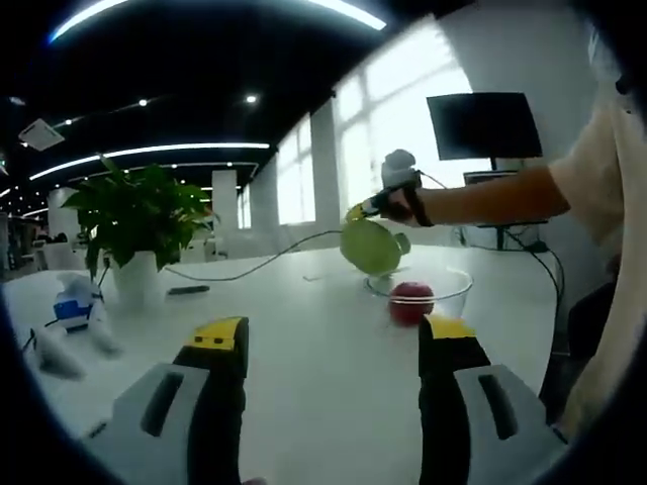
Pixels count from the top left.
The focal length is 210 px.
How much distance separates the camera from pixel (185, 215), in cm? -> I'd say 38.4 cm.
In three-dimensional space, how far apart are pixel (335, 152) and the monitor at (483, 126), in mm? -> I'd say 1938 mm.
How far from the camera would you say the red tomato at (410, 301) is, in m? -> Roughly 0.227 m from the viewpoint.
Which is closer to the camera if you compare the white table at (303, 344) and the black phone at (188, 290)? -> Should be the white table.
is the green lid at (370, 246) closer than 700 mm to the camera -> yes
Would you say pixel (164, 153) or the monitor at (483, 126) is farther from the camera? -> Farther: pixel (164, 153)
